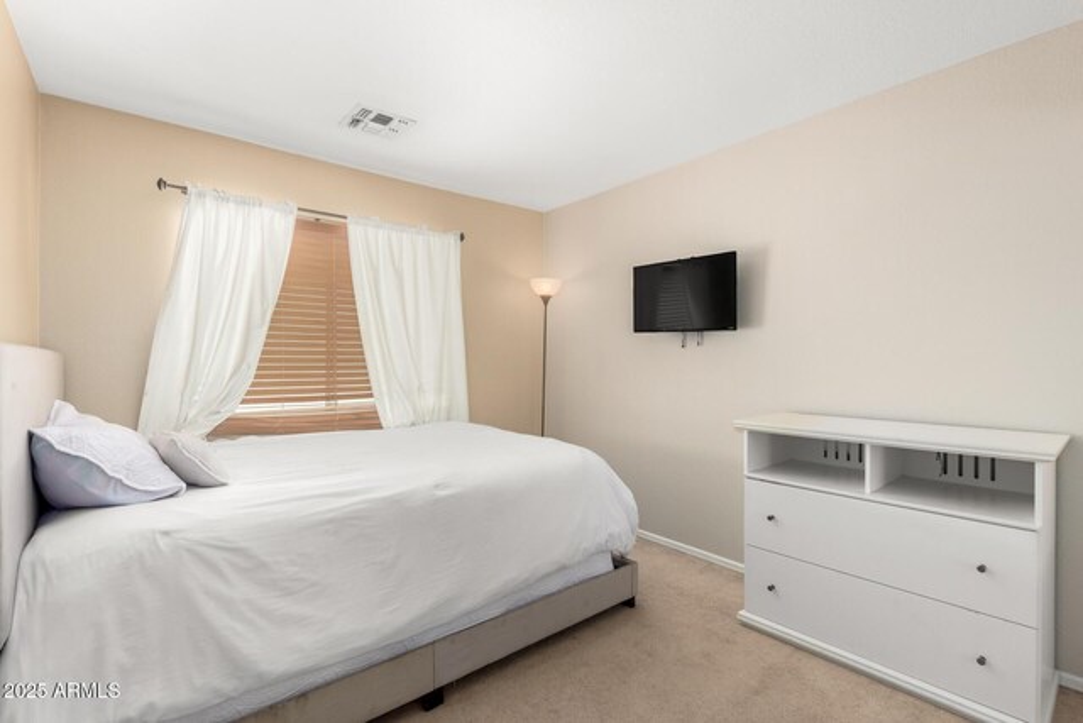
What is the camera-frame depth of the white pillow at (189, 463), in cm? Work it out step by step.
Edges: (150, 438), (227, 483)
Real size across the line of sight ≈ 32.8 cm
Size in pixels = √((227 - 150)² + (483 - 438)²) = 89 px
Focal length ≈ 510 px
Depth = focal length × real size / size in pixels = 510 × 32.8 / 89 = 188.0 cm
